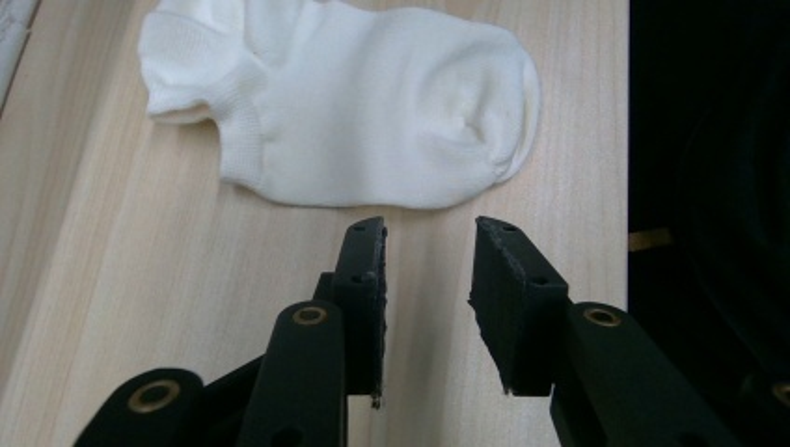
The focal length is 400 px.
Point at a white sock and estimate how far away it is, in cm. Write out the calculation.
Pixel: (371, 107)
Edges: (150, 99), (538, 107)
Apparent span = √((538 - 150)² + (107 - 99)²) = 388 px
True span ≈ 14.3 cm
Distance from the camera = focal length × true span / apparent span = 400 × 14.3 / 388 = 14.7 cm
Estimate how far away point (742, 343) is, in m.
0.21
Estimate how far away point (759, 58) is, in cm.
23.0
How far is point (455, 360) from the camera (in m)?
0.14
